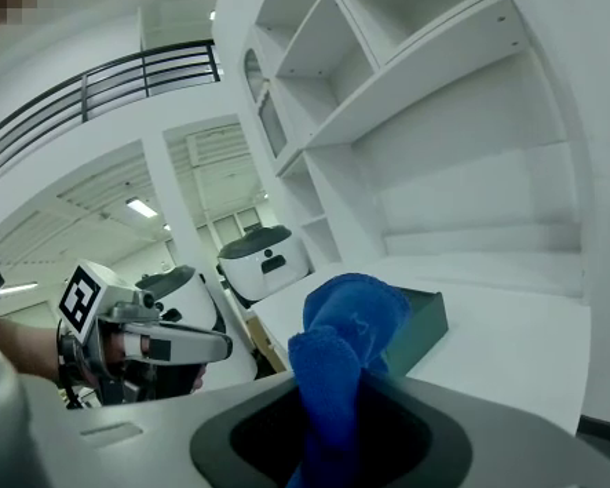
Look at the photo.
**Which is closer to the camera if you compare point [183, 137] and point [193, 370]?**
point [193, 370]

**Can you tell me which is farther away, point [321, 225] or point [335, 419]?**
point [321, 225]

**In three-dimensional space, how far apart are point [335, 419] and point [300, 388]?**
around 2.0 cm

**Distance from camera to point [331, 241] minus distance to point [300, 388]: what is it?**
around 97.5 cm

**Give the depth of point [267, 127] relative to the camera.**
around 89.6 cm

